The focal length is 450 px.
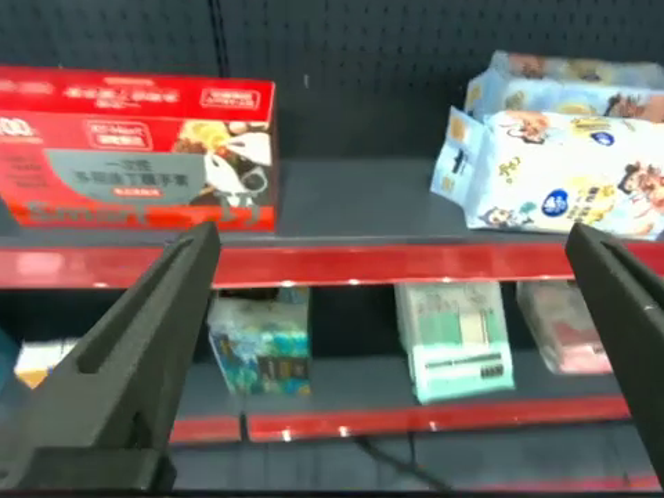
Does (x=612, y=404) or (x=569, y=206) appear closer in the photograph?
(x=569, y=206)

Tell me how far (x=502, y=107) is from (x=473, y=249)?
0.531 feet

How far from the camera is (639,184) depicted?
402 millimetres

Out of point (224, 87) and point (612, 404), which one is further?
point (612, 404)

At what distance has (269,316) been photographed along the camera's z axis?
62.1 cm

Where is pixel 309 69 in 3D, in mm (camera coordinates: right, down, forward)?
(-27, -236, 609)

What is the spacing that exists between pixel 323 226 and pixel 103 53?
394 millimetres

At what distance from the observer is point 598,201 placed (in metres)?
0.418

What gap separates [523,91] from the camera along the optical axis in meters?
0.467

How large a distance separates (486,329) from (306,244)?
44.9 centimetres

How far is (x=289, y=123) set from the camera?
0.577 meters

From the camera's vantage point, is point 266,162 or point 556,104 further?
point 556,104

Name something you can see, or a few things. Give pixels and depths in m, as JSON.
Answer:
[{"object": "white packs", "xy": [570, 165], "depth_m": 0.394}, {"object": "red box", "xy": [114, 145], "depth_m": 0.377}]

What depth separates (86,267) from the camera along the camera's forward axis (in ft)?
1.415

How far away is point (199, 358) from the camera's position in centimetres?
78.5

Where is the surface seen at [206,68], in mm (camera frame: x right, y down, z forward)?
(-163, -239, 620)

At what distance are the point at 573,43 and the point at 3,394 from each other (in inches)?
38.56

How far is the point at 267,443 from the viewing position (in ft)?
3.367
